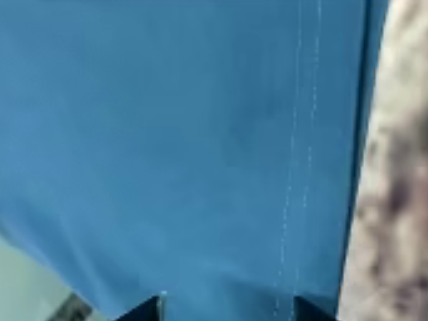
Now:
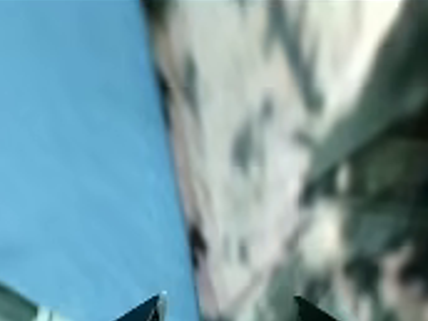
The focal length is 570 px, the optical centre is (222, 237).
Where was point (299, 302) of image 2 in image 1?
on the gripper
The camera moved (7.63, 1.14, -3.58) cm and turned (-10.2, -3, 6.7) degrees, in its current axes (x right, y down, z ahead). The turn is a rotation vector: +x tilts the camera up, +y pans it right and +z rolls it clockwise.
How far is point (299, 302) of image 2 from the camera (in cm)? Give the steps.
Same point in image 1: it moves with the camera, so can't triangulate
Depth ≈ 19.1 cm
